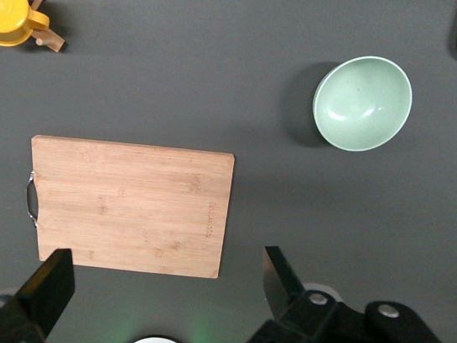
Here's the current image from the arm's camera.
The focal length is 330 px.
Question: Determine the physical width of the cutting board. (in inches) Answer in JSON.
Answer: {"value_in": 12.7}

Question: What's the depth of the cutting board in this frame in inches? Answer in JSON.
Answer: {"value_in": 21.8}

